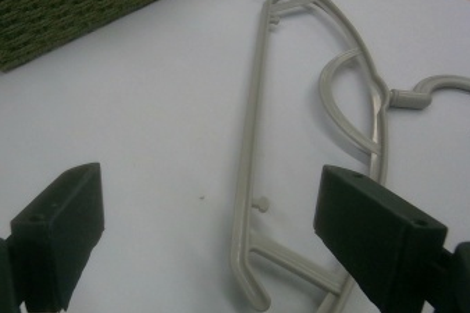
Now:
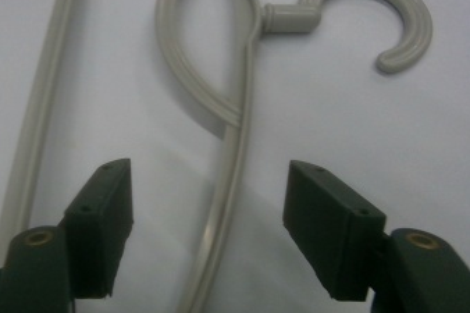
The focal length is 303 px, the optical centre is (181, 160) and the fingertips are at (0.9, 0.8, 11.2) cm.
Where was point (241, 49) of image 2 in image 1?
[376, 113]
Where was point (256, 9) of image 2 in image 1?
[386, 91]
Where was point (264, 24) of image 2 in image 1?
[391, 101]
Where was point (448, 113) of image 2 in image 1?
out of view
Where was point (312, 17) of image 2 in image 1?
[425, 99]
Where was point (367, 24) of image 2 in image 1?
[466, 108]
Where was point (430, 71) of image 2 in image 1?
out of view
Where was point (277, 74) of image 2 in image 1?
[400, 131]
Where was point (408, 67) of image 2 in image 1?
out of view
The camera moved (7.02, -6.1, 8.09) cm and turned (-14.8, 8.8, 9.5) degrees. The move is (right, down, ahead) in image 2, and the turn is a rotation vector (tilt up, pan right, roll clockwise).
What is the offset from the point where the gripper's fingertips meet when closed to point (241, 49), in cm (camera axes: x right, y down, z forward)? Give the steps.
Match in image 1: (376, 113)
Lens distortion: small
Corrected for the turn = (376, 113) rotated by (14.8, -8.8, -9.5) degrees = (313, 6)
Shift in x = 313 - 241 = 72 px
Pixels from centre = 313 - 181 = 132 px
Depth = (focal length * move right - pixels from centre * move ahead) / shift = (303 * 7.02 - 132 * 8.09) / 72 = (2127.06 - 1067.88) / 72 = 1059.18 / 72 = 14.7 cm
Right of the camera = (x - centre x) * depth / focal length = (241 - 181) * 14.7 / 303 = 2.9 cm
Down from the camera = (y - centre y) * depth / focal length = (49 - 160) * 14.7 / 303 = -5.4 cm
From the fingertips = (right, down, depth) - fingertips = (2.9, -5.4, 14.7) - (0.9, 0.8, 11.2) = (2.0, -6.2, 3.5) cm
Between the fingers? no
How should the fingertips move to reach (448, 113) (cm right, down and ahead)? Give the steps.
Match in image 1: out of view, so can't triangulate
Depth by eye: about 13.1 cm
Right of the camera: about 11.7 cm
Down from the camera: about -2.1 cm
From the fingertips = (right, down, depth) - fingertips = (11.7, -2.1, 13.1) - (0.9, 0.8, 11.2) = (10.8, -2.9, 1.9) cm
Between the fingers? no
